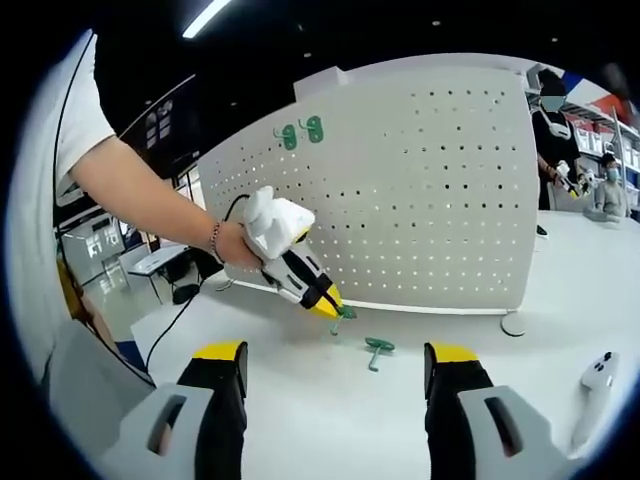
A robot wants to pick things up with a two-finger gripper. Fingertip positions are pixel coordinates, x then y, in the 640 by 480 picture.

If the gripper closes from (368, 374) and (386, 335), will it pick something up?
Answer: Yes

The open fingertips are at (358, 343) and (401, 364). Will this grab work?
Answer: No

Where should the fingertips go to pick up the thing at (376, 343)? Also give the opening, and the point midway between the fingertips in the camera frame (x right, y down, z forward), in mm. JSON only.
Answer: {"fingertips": [[370, 332], [389, 368]], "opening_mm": 78, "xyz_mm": [67, 145, 268]}

